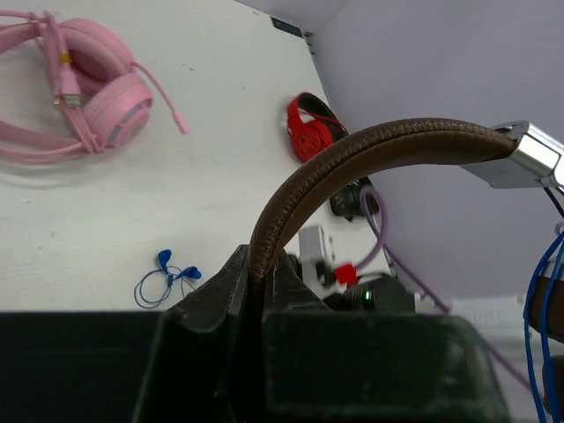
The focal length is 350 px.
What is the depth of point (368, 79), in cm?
85.9
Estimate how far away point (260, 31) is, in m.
0.792
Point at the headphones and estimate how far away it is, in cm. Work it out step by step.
Location: (91, 62)
Edges: (94, 22), (94, 153)
Size in the image = 153 - 22 = 131 px
Real size ≈ 15.4 cm
Distance = focal length * real size / size in the image = 350 * 15.4 / 131 = 41.1 cm
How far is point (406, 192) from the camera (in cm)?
82.5
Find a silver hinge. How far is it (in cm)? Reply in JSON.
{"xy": [535, 165], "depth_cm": 11.8}
